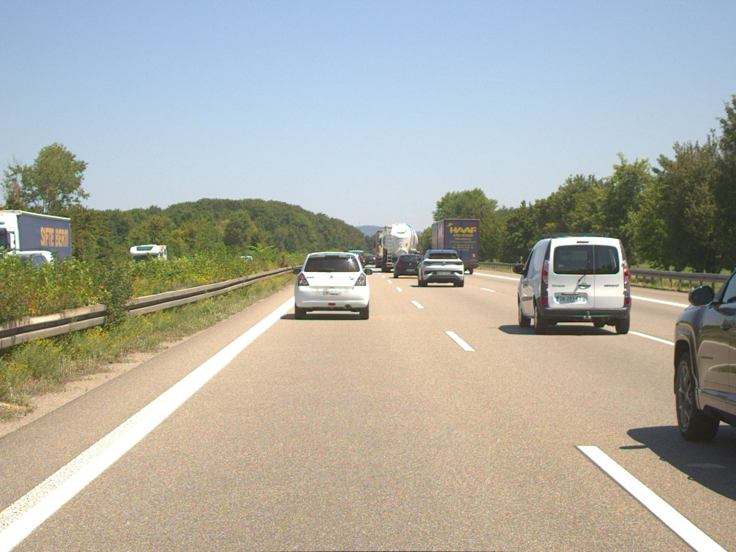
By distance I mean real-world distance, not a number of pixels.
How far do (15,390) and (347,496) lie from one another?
6315 mm

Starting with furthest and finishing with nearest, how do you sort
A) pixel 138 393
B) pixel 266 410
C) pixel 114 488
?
pixel 138 393 > pixel 266 410 > pixel 114 488

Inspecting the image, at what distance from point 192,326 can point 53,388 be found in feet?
41.4

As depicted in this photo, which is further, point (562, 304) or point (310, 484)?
point (562, 304)

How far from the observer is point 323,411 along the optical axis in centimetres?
1504

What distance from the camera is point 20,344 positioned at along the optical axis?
17.4 m

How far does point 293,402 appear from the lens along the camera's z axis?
1585 centimetres

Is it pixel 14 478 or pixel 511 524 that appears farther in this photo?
pixel 14 478

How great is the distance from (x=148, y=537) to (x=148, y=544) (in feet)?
0.79

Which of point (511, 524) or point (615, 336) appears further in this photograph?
point (615, 336)

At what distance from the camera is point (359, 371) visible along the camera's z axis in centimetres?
2002

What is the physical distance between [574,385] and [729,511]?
8.86m

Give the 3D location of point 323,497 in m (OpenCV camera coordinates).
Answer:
(-0.28, 1.36, 9.78)

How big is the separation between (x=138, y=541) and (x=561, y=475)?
3.53 meters

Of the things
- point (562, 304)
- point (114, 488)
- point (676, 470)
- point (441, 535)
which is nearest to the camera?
point (441, 535)

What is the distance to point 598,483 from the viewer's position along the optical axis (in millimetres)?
10416

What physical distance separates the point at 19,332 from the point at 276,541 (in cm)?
989

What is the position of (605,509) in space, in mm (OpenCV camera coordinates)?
(1421, 1389, 9419)

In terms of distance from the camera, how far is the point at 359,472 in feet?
36.0

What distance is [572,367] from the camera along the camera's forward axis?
20667 mm

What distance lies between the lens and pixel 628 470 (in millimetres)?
11119

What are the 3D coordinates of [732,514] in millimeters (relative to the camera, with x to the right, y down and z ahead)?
(2120, 1383, 9180)

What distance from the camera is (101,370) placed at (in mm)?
19452
